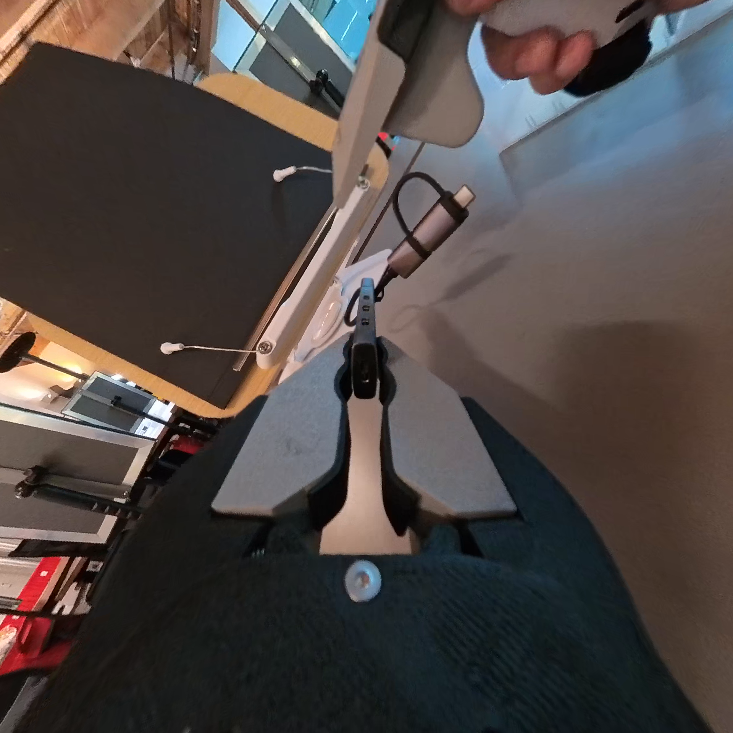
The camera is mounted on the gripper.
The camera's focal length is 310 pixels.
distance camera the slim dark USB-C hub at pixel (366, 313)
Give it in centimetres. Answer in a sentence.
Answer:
Its depth is about 13.3 cm.
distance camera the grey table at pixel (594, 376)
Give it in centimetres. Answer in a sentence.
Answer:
Its depth is about 14.4 cm.
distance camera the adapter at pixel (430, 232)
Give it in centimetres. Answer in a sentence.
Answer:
Its depth is about 16.1 cm.
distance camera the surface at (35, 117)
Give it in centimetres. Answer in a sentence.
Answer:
Its depth is about 34.2 cm.
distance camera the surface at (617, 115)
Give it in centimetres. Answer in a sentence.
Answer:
Its depth is about 21.6 cm.
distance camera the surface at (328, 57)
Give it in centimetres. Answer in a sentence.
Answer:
Its depth is about 75.8 cm.
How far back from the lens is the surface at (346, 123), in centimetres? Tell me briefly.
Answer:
Somewhere near 13.7 cm.
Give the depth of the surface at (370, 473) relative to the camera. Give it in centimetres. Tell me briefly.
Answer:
22.7 cm.
